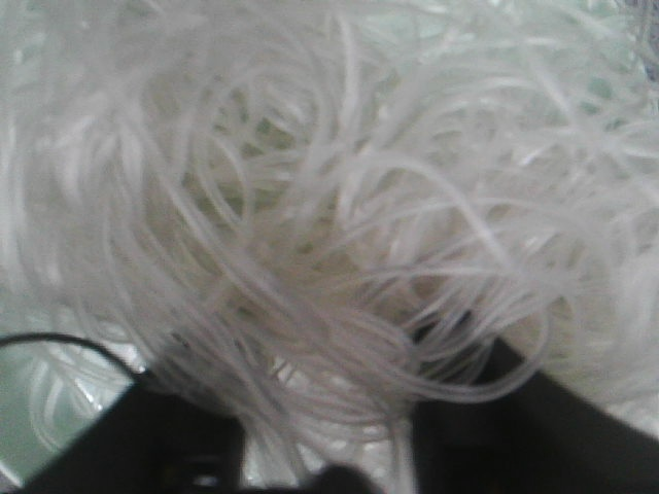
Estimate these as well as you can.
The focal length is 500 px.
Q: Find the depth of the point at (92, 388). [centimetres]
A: 13.1
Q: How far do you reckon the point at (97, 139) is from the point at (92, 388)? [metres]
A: 0.064
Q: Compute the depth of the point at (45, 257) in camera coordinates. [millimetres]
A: 119
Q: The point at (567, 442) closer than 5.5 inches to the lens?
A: Yes
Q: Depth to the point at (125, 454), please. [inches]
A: 3.1
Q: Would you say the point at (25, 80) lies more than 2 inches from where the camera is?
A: Yes
